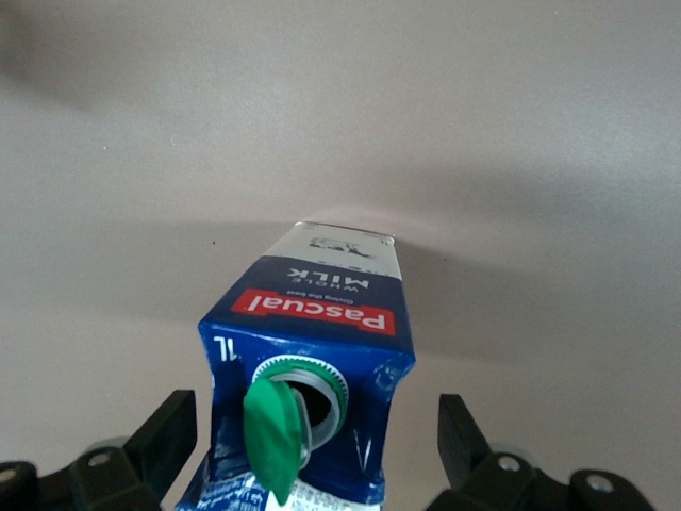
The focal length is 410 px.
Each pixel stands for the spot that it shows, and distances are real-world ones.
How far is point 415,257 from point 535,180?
102 millimetres

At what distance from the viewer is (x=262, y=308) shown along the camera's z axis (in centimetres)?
14.3

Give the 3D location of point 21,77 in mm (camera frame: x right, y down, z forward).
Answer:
(-235, -134, 299)

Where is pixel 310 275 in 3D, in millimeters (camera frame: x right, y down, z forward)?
(-15, 7, 184)

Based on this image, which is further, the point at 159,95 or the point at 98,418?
the point at 98,418

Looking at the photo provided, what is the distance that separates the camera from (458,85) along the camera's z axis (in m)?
0.28

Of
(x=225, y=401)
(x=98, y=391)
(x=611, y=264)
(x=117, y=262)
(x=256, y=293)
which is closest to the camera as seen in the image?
(x=225, y=401)

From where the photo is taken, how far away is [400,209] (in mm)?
307

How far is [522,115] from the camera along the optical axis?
0.933 ft

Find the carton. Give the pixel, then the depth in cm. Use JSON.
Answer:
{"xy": [308, 393], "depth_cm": 12.7}

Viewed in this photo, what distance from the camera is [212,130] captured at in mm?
300

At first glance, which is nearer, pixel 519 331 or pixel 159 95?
pixel 159 95

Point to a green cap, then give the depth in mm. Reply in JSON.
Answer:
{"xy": [273, 438], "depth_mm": 116}

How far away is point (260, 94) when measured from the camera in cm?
29.2

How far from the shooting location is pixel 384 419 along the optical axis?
0.433 ft

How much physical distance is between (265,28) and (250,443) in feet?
0.88

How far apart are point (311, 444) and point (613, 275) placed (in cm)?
28.9

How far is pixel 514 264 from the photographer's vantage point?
0.31 m

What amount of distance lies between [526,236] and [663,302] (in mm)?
120
